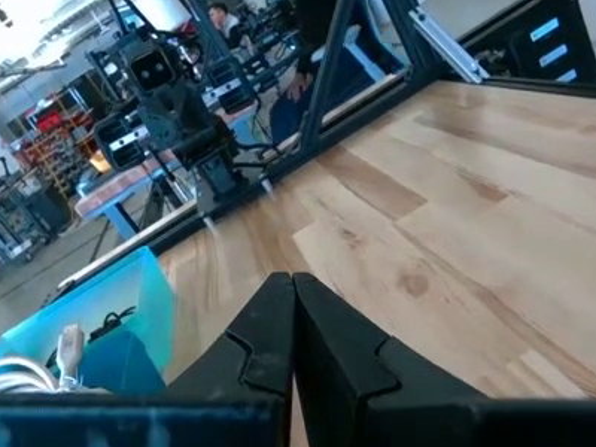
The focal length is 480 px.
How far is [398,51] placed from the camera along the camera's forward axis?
79.2 cm

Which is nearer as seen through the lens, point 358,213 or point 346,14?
point 358,213

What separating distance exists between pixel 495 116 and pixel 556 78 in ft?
1.083

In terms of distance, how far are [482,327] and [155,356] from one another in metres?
0.302

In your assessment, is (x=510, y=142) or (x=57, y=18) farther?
(x=57, y=18)

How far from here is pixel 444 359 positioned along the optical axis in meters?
0.321

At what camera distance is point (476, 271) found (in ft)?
1.228

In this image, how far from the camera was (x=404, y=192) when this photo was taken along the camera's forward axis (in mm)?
530

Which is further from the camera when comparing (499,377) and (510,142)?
(510,142)

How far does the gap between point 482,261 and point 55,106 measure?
15.613 feet

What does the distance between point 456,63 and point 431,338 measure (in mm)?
489

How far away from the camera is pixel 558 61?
0.800m

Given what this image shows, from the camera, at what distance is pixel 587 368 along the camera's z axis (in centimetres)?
27.0

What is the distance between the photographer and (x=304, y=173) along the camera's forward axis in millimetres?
739

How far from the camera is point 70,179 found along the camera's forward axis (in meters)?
4.543

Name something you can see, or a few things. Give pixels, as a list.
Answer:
- blue bin (91, 324)

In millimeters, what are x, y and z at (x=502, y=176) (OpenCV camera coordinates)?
(186, -43, 460)

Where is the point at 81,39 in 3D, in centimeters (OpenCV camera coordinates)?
(-198.5, -168.6, 421.7)
